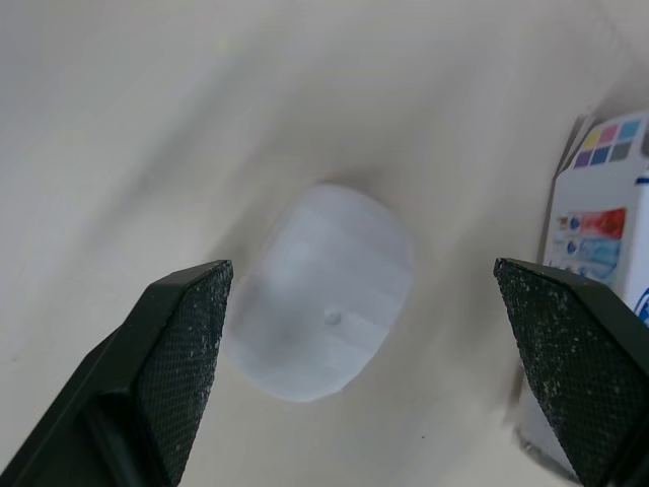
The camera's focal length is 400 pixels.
What's the depth of the translucent lid seen at (319, 303) in this frame? Round it.

0.10 meters.

Q: distance between the translucent lid seen at (319, 303) and the spot at (411, 266)? Round it.

My estimate is 0.03 meters.

Does the spot at (190, 443) appear closer to the camera than the spot at (411, 266) in this picture?

yes

Where along the depth axis is the spot at (598, 330), counting from the camera? Round it.

I'd say 0.06 meters.

depth of the spot at (594, 356)
Round it.

It's 0.06 meters away.

